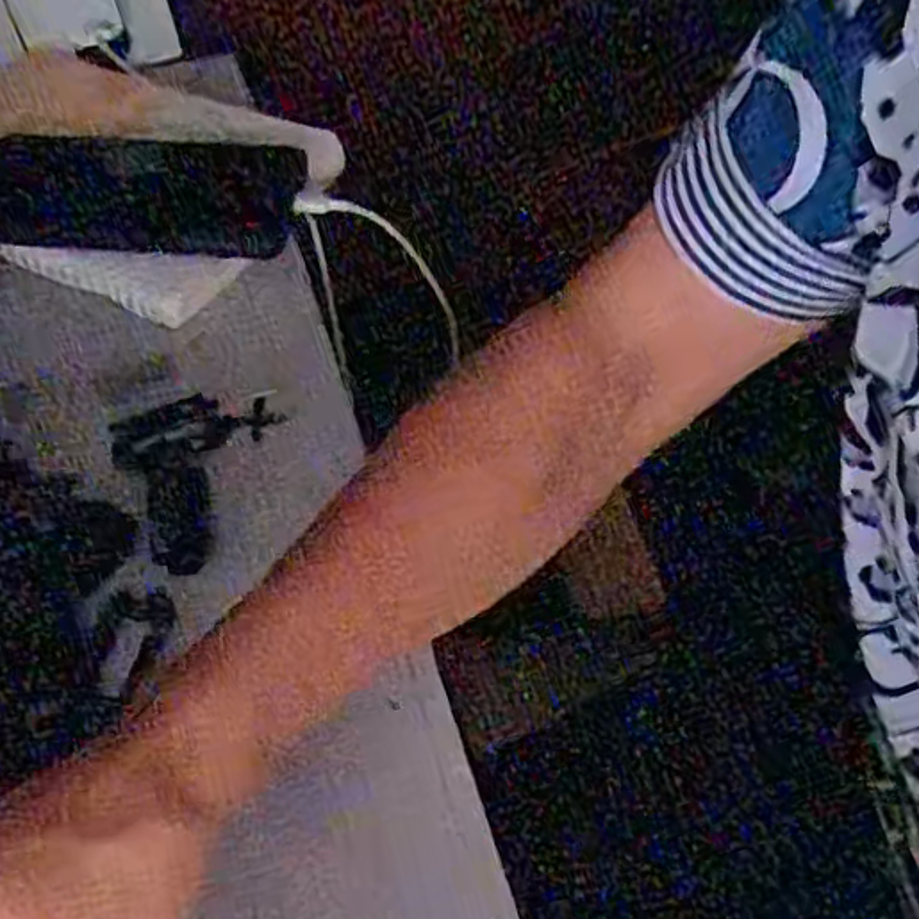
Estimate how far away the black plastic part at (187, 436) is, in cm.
41.9
